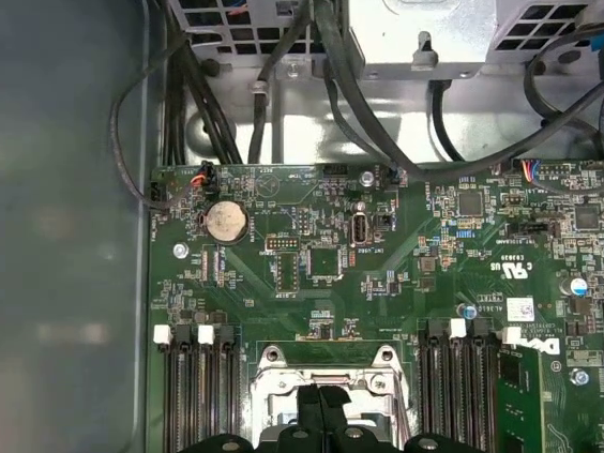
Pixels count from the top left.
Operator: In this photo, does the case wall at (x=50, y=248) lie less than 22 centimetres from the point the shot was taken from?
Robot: Yep
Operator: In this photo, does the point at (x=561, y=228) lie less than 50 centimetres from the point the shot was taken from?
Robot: Yep
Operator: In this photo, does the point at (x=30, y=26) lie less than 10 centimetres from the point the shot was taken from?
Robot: Nope
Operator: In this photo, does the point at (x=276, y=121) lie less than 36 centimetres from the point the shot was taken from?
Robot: Yep
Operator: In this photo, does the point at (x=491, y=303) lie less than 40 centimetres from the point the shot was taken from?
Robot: Yep
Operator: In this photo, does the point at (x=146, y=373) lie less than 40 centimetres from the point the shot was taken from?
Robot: Yep
